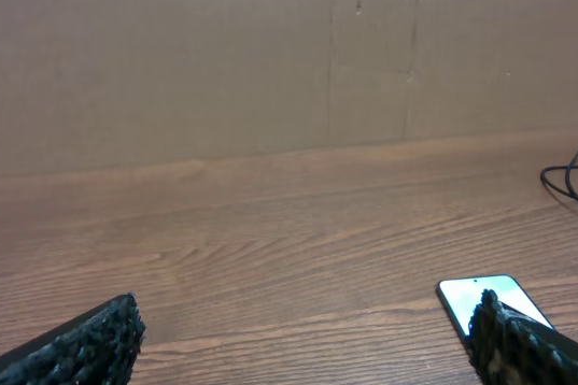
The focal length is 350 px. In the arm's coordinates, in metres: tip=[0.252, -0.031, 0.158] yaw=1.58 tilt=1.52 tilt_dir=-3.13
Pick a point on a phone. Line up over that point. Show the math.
Phone: at (459, 291)
Spot straight below the gripper: below the picture
Offset right in the picture ≈ 0.134 m
Offset up in the picture ≈ 0.167 m
Picture right, in the arm's axes = (cos(yaw), sin(yaw)) = (cos(1.58), sin(1.58)) = (-0.009, 1.000)
Picture up, in the arm's axes = (-sin(yaw), cos(yaw)) = (-1.000, -0.009)
Move = offset right × picture right + offset up × picture up = 0.134 × (-0.009, 1.000) + 0.167 × (-1.000, -0.009) = (-0.168, 0.132) m
Goal = tip + move = (0.252, -0.031) + (-0.168, 0.132) = (0.084, 0.101) m
Distance to move = √((-0.168)² + 0.132²) = 0.214 m
Lined up before moving (within 0.02 m)? 0.214 ≥ 0.02, so no
